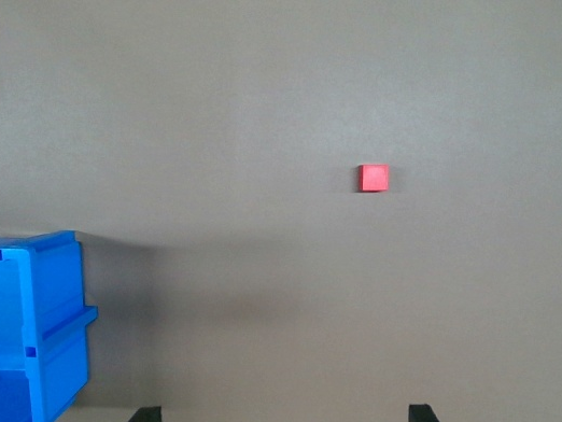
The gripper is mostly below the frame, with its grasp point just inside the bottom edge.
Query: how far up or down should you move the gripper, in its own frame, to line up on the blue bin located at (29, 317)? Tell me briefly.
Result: Move 4.1 cm down.
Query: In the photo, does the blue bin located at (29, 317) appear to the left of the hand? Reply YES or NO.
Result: YES
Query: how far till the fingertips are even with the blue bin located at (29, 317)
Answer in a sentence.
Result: The blue bin located at (29, 317) lies ahead of the gripper tips, along the gripper axis, by 30.8 cm.
